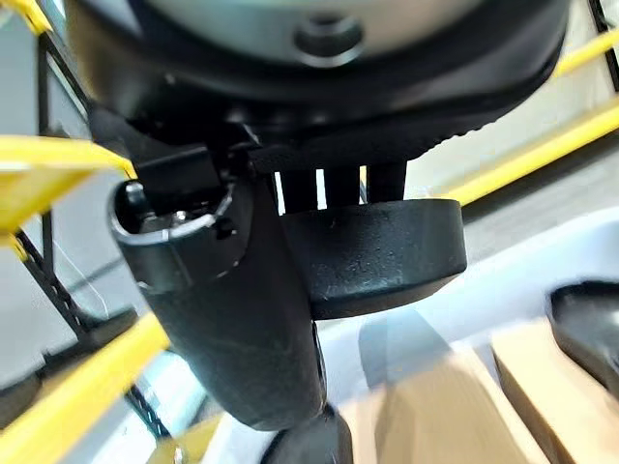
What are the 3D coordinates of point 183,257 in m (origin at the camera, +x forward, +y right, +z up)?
(0.064, -0.028, -0.003)

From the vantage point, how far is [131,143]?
2.48 inches

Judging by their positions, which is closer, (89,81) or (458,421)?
(89,81)

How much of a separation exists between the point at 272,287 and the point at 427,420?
11.57 inches

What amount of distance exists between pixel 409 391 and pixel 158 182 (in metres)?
0.348

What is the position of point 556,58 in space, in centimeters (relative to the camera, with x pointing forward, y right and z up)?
(9.0, 7.8, 5.8)

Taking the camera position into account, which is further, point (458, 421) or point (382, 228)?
point (458, 421)

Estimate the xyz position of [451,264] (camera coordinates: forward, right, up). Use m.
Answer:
(0.117, 0.057, -0.008)

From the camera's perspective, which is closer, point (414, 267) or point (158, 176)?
point (158, 176)

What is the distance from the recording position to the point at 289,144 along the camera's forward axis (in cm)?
7.5

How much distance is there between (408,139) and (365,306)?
0.055 m

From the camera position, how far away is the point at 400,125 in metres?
0.068

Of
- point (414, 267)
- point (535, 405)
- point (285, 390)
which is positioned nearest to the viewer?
point (285, 390)

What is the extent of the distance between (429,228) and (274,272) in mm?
67

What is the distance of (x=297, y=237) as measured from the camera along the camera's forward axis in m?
0.082

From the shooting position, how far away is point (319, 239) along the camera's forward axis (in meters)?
0.084

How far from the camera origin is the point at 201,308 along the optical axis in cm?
6.9

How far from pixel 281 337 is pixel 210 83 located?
58mm

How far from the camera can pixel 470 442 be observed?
24.5 cm

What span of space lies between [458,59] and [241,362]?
0.078 meters

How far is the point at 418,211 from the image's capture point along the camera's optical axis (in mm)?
105

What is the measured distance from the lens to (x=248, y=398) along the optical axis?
0.079 metres

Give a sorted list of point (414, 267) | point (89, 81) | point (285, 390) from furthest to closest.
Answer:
point (414, 267) > point (285, 390) > point (89, 81)
